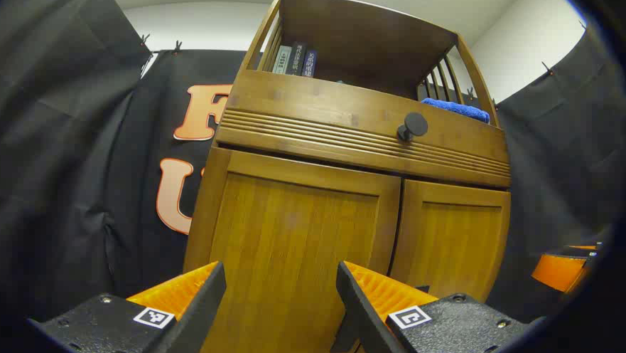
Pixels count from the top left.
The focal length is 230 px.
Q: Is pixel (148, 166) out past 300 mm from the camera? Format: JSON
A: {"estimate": true}
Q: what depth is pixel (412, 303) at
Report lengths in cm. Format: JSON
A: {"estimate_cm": 8.7}
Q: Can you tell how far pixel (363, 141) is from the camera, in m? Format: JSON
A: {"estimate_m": 0.212}
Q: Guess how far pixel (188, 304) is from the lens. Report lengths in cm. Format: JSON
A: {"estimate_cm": 7.6}
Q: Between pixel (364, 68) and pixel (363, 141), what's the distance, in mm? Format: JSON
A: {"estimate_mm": 521}
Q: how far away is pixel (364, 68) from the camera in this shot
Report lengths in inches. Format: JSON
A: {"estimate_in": 23.8}
